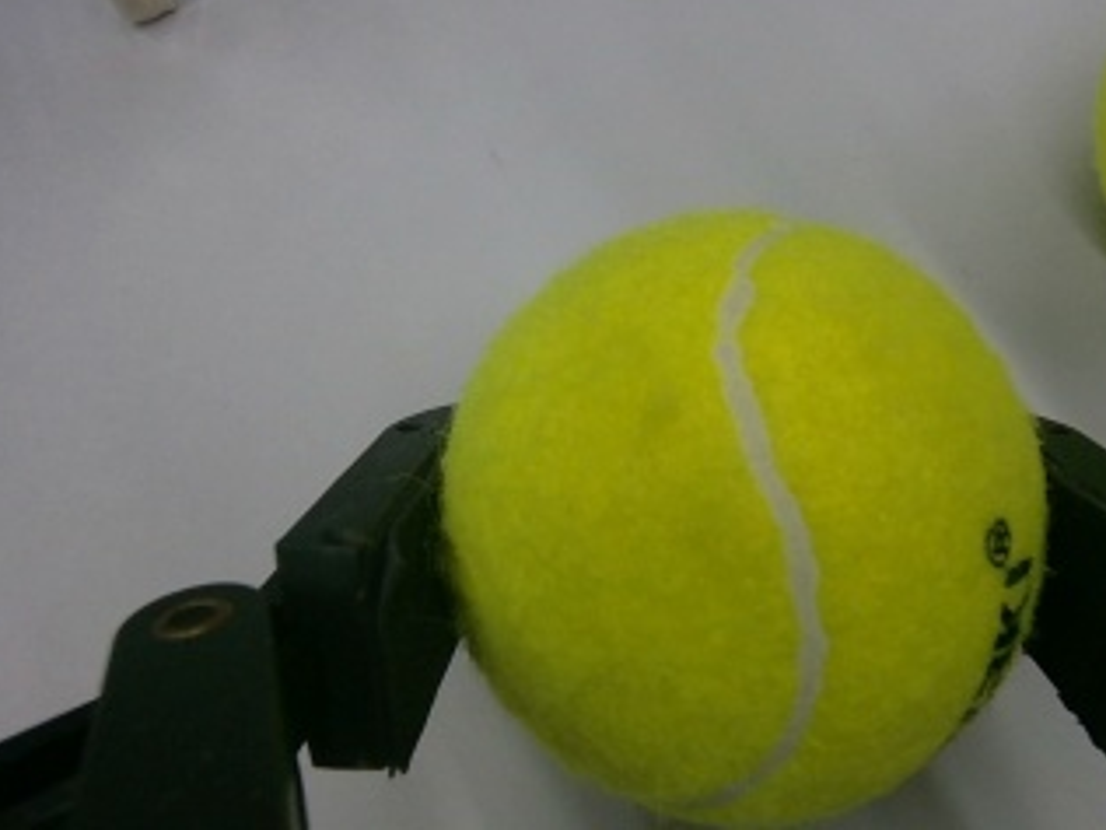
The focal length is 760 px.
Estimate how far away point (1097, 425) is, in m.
0.123
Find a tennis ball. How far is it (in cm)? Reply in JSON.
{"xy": [747, 516], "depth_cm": 6.1}
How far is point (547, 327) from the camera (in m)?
0.071
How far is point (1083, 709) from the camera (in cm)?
7.6
